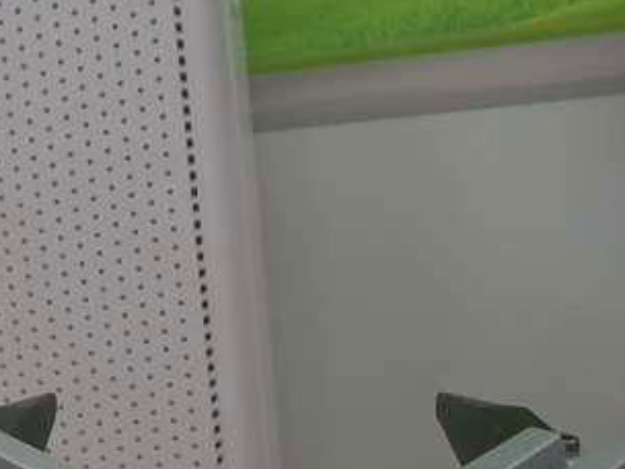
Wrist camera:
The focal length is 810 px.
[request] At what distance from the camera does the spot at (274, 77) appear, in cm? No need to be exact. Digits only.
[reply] 121
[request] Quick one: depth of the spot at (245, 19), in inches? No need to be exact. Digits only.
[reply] 47
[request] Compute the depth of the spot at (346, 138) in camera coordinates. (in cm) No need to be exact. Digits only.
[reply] 121
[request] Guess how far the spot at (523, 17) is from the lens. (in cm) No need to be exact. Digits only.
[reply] 118
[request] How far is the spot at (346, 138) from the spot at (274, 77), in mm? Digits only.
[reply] 140
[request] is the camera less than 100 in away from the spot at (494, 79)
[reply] yes
